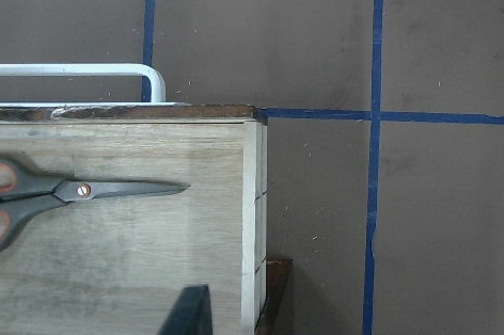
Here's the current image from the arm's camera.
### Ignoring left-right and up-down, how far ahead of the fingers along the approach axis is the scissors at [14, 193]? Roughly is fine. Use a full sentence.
Along where the gripper points, the separation between its tips and the scissors at [14, 193] is 23cm.

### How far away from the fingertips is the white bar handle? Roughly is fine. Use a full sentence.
The white bar handle sits 32cm from the gripper's fingertips.

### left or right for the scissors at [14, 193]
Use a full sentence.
To center on the scissors at [14, 193], the arm must translate left.

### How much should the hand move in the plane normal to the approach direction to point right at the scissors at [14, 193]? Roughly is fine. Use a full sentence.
Aligning the claw with the scissors at [14, 193] in the end effector's frame takes 26cm to the left and 3cm down.

